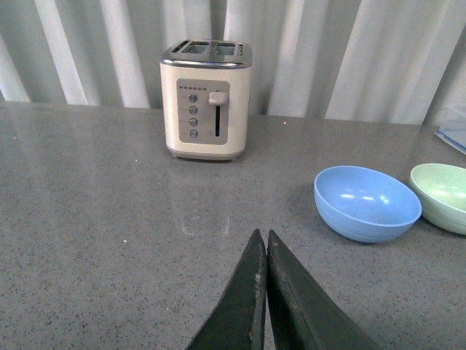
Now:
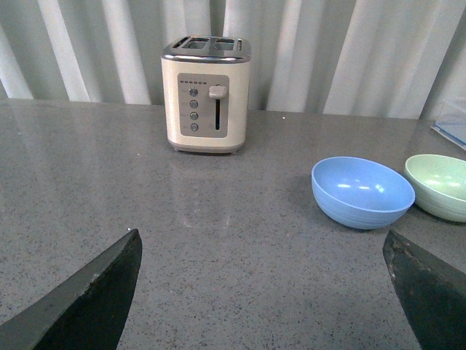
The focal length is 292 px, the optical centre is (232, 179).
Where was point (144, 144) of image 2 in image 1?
[142, 149]
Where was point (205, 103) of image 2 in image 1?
[205, 109]
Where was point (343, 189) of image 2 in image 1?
[346, 200]
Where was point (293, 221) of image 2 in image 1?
[294, 233]
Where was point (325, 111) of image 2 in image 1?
[327, 117]
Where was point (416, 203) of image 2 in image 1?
[422, 215]
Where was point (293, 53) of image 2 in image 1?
[294, 57]
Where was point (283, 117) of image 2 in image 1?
[284, 122]
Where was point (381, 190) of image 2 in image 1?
[386, 201]
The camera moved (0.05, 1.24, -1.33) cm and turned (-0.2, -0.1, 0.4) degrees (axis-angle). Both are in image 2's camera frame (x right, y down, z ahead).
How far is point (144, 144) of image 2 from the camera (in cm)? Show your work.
Same point in image 1: (142, 149)
Lens distortion: small
Without the rotation = (142, 149) rotated by (0.2, 0.1, -0.4) degrees = (142, 149)
Shift in y = 149 - 144 = 5 px, too small to triangulate
Depth by eye ≈ 59.1 cm
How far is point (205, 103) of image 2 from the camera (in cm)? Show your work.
Same point in image 1: (205, 109)
Lens distortion: small
Without the rotation = (205, 109) rotated by (0.2, 0.1, -0.4) degrees = (205, 108)
Shift in y = 108 - 103 = 5 px, too small to triangulate
Depth by eye ≈ 48.4 cm
